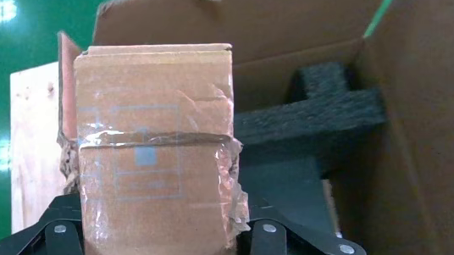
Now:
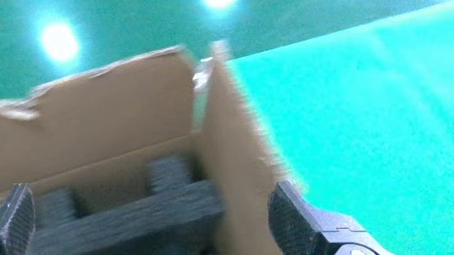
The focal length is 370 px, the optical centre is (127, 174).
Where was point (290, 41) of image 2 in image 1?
out of view
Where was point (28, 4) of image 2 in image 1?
out of view
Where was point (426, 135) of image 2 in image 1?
out of view
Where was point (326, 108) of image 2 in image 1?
out of view
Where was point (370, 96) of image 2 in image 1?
out of view
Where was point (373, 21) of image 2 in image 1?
out of view
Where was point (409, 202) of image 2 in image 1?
out of view
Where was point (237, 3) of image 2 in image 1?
out of view
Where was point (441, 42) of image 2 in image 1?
out of view
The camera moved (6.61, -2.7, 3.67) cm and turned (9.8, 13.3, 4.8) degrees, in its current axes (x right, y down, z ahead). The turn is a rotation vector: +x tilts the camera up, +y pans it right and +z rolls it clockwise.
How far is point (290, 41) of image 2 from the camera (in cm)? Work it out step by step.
Match in image 1: out of view, so can't triangulate
Depth: about 49.6 cm
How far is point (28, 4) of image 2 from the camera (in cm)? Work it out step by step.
Match in image 1: out of view, so can't triangulate
Depth: about 54.9 cm
